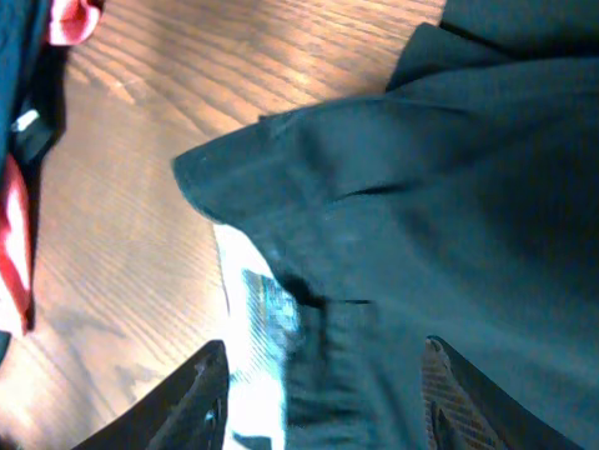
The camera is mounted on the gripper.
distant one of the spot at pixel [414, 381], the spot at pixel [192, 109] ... the spot at pixel [192, 109]
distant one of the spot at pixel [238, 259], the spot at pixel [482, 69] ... the spot at pixel [238, 259]
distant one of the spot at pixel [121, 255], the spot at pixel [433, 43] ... the spot at pixel [121, 255]
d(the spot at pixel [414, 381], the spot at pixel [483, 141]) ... 5.5 inches
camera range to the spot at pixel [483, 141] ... 8.1 inches
